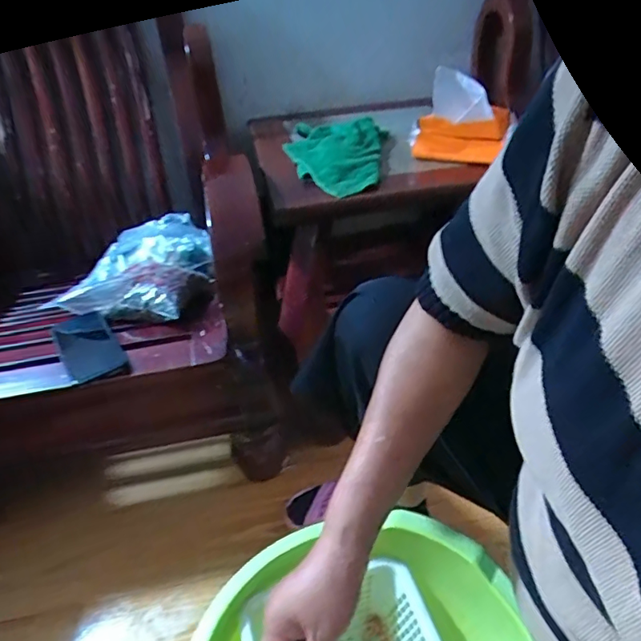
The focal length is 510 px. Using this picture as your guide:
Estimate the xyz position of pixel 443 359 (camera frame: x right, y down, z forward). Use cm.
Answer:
(10.5, 3.3, 43.8)

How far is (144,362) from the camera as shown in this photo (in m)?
0.747

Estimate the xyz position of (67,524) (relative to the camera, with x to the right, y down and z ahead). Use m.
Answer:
(-0.442, 0.357, 0.897)

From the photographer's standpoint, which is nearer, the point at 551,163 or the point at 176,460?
the point at 551,163

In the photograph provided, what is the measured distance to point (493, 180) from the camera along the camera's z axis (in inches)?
13.09

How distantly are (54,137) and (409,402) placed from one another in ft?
2.978

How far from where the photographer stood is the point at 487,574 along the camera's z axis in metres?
0.596

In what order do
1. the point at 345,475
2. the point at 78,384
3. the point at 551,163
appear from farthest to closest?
the point at 78,384 → the point at 345,475 → the point at 551,163

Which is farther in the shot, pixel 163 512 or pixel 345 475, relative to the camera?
pixel 163 512

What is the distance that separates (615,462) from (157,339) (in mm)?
677

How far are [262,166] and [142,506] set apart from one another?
25.18 inches

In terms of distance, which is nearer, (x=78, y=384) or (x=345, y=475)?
(x=345, y=475)

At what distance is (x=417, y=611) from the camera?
2.089 ft

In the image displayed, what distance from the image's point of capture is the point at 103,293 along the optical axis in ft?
2.790

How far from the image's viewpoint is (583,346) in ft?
0.864

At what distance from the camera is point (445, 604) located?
646 millimetres

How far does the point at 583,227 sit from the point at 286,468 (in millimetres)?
799

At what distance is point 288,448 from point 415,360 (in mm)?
547

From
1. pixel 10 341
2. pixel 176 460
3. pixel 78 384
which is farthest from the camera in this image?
pixel 176 460

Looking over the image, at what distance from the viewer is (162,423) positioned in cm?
83.8

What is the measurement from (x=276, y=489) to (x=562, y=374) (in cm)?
74.2

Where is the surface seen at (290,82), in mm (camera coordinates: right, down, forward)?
(-63, -498, 1076)

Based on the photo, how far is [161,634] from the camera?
0.731 metres
